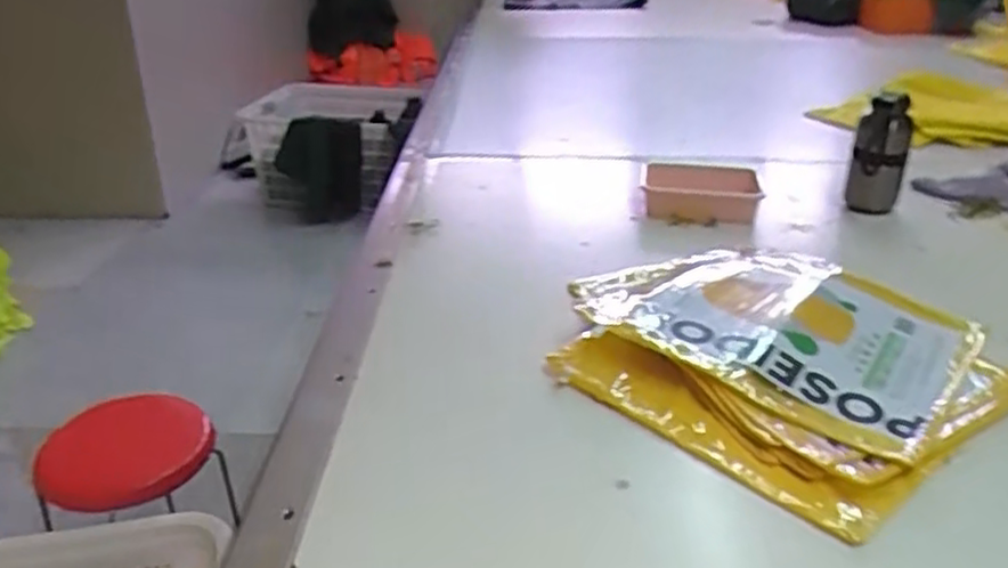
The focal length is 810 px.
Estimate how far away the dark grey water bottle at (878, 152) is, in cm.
122.0
